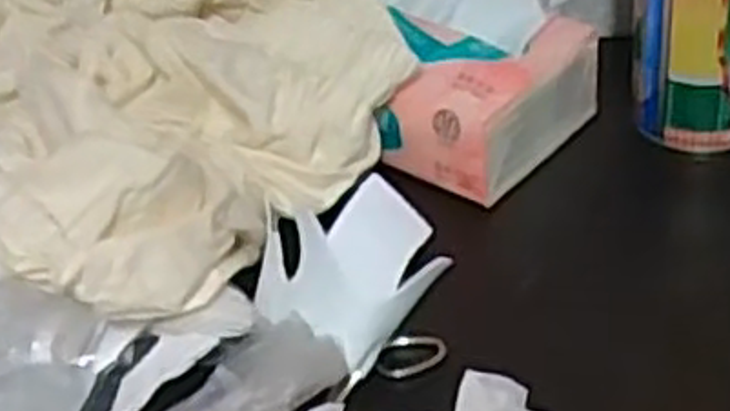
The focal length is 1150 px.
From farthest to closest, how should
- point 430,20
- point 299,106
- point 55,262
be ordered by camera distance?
point 430,20 > point 299,106 > point 55,262

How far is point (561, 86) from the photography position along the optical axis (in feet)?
1.781

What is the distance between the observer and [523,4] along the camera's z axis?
557 millimetres

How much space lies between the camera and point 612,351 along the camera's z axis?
61.0 centimetres

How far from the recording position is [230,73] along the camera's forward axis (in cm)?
50.9

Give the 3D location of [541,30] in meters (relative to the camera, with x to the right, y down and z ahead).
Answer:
(0.084, -0.084, 0.549)

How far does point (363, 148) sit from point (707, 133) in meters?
0.164

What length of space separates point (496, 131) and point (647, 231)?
13.1cm

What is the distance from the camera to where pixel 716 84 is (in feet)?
1.712

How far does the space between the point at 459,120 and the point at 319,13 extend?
9.8 centimetres

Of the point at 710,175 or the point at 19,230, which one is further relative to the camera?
the point at 710,175

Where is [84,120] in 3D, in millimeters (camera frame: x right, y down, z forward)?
(-118, -36, 484)

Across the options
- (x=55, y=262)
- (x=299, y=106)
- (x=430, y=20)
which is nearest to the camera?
(x=55, y=262)

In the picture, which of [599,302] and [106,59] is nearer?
[106,59]

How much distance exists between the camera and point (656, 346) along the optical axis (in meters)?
0.614

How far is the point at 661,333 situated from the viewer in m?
0.613

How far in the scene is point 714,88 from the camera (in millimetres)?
525

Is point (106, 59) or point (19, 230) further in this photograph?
point (106, 59)

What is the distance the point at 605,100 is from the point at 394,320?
190mm

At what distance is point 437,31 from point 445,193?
0.078 meters

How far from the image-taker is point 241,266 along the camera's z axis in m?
0.481

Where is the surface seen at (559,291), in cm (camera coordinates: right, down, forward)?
(9.8, 4.3, 58.3)

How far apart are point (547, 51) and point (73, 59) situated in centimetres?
21.8
